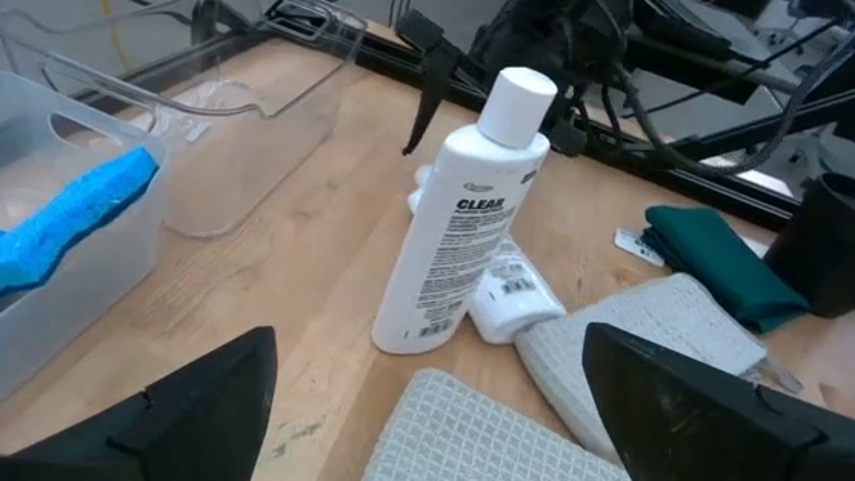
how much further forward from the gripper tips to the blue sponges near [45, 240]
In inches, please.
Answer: 4.7 inches.
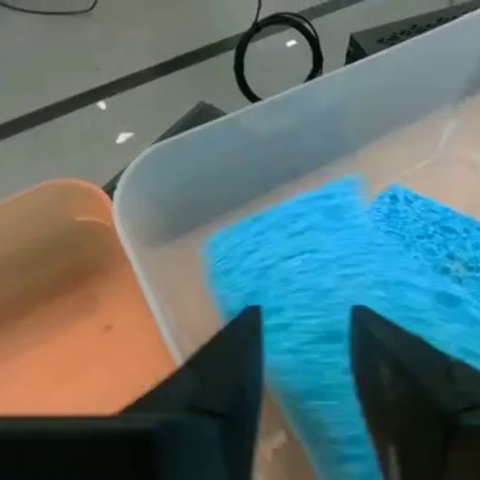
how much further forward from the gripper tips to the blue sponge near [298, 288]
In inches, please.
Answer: 1.1 inches.
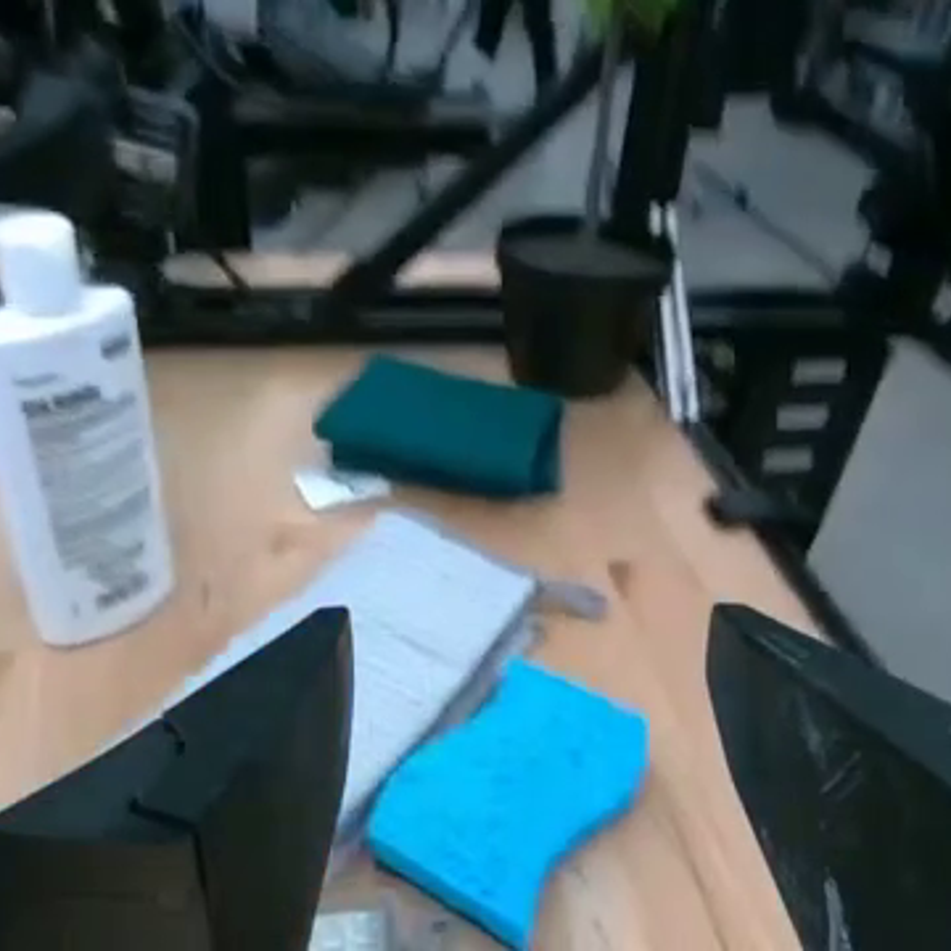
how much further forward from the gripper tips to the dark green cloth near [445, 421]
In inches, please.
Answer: 15.1 inches.
